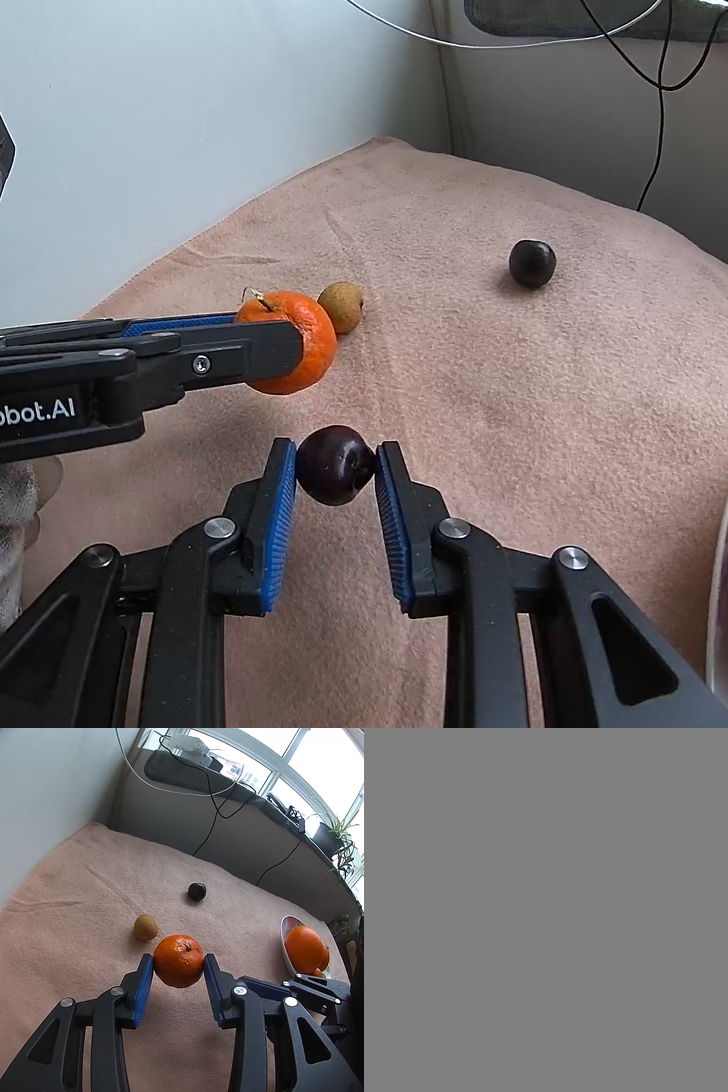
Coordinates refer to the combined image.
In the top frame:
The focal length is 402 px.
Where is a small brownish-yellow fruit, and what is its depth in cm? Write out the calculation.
Position in the image: (342, 306)
Edge pixels: (332, 284), (358, 326)
Span in pixels = sqrt((358 - 332)^2 + (326 - 284)^2) = 49 px
Physical span: about 2.6 cm
Depth = focal length * physical span / span in pixels = 402 * 2.6 / 49 = 21.3 cm
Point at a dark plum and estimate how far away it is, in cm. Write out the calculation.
Position in the image: (335, 464)
Edge pixels: (308, 493), (359, 435)
Span in pixels = sqrt((359 - 308)^2 + (493 - 435)^2) = 77 px
Physical span: about 2.3 cm
Depth = focal length * physical span / span in pixels = 402 * 2.3 / 77 = 12.0 cm
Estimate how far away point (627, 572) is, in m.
0.10
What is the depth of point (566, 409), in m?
0.15
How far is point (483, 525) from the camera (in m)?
0.13
